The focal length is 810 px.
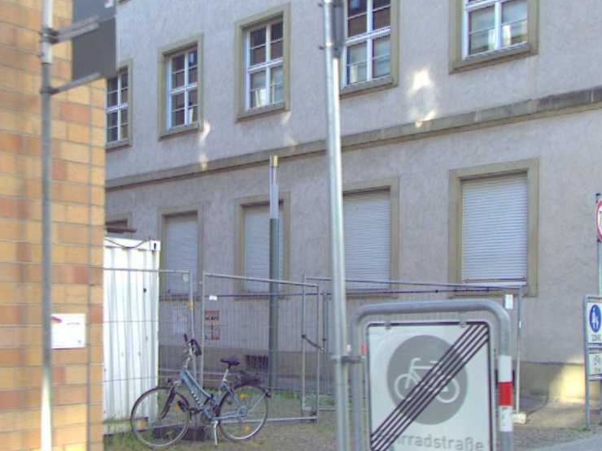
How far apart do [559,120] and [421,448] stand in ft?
27.0

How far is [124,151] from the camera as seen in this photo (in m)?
22.7

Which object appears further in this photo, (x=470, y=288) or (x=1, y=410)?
(x=470, y=288)

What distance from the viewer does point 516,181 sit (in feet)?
52.8

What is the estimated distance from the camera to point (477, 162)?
16334 millimetres

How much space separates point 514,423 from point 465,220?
5.72 meters

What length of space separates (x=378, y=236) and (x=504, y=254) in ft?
8.97

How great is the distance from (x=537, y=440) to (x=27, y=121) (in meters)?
7.67

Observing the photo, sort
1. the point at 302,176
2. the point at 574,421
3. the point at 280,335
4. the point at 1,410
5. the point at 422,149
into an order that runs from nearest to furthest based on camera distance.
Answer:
the point at 1,410 < the point at 574,421 < the point at 280,335 < the point at 422,149 < the point at 302,176

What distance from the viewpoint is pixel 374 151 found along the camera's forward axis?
17745mm

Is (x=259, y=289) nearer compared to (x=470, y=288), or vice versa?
(x=470, y=288)

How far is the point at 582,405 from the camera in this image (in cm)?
1402

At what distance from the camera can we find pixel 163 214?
21.6 metres

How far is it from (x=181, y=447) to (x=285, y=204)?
1083cm

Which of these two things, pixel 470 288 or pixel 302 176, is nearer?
pixel 470 288

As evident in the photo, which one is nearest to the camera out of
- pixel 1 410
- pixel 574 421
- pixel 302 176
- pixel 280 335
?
pixel 1 410

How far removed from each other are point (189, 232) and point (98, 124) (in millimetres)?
16009

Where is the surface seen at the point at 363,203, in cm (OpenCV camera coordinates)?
(124, -43, 1800)

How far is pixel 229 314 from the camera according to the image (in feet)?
65.2

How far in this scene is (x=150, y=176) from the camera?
861 inches

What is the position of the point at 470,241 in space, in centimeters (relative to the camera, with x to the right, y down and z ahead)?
(316, 35, 1650)

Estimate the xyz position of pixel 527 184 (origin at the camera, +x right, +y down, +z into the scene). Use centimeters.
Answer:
(403, -67, 1597)

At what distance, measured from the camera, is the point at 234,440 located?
9228 mm
